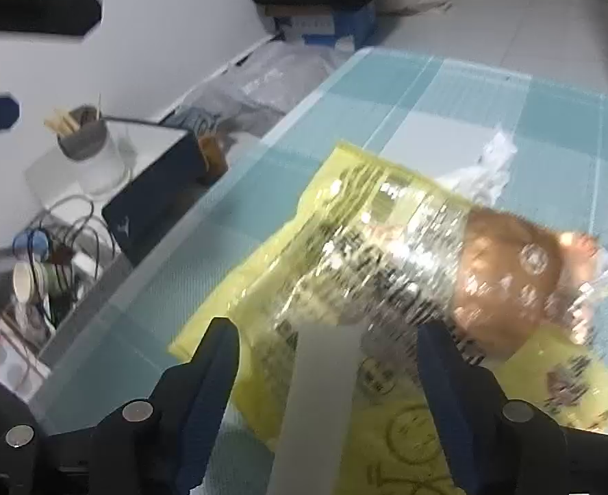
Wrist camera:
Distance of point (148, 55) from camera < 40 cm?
No.
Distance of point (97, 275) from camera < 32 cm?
No.
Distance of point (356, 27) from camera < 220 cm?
Yes.
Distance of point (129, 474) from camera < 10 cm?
Yes.
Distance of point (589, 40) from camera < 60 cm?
No.
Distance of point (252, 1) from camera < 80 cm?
No.
